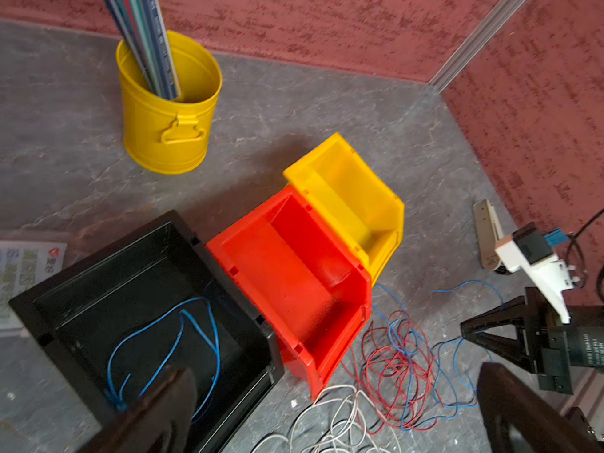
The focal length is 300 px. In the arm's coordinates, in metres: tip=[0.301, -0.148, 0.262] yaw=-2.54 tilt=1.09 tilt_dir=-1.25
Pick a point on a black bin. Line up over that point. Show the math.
Black bin: pixel (105, 264)
Spot straight below the gripper: (213, 397)
Error right in the picture ≈ -0.107 m
Error up in the picture ≈ 0.082 m
Picture right, in the arm's axes = (cos(yaw), sin(yaw)) = (cos(-2.54), sin(-2.54)) = (-0.824, -0.566)
Picture up, in the arm's axes = (-sin(yaw), cos(yaw)) = (0.566, -0.824)
Move = error right · picture right + error up · picture up = -0.107 · (-0.824, -0.566) + 0.082 · (0.566, -0.824) = (0.135, -0.007) m
New position = tip + move = (0.301, -0.148) + (0.135, -0.007) = (0.436, -0.155) m
Distance to move = √(0.135² + (-0.007)²) = 0.135 m
Already lined up (within 0.02 m)? 0.135 ≥ 0.02, so no
